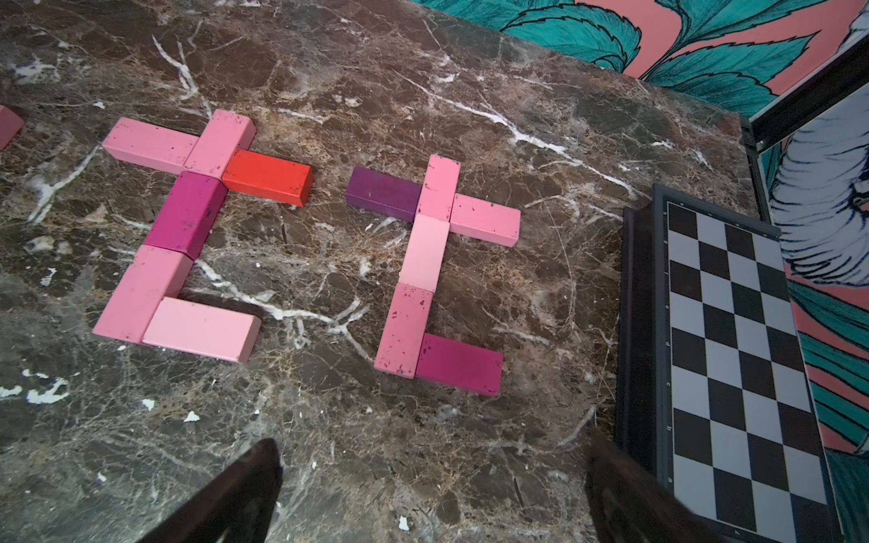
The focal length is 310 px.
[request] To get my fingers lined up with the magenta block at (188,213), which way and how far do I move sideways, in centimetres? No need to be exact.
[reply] Left by 18 cm.
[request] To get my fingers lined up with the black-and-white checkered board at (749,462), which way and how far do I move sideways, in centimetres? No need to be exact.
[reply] Right by 21 cm.
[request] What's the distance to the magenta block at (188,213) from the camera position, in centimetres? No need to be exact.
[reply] About 22 cm.
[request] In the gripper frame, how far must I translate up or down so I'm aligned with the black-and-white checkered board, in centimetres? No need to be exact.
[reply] Down by 11 cm.
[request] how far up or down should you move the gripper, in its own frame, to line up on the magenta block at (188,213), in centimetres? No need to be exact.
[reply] Up by 3 cm.
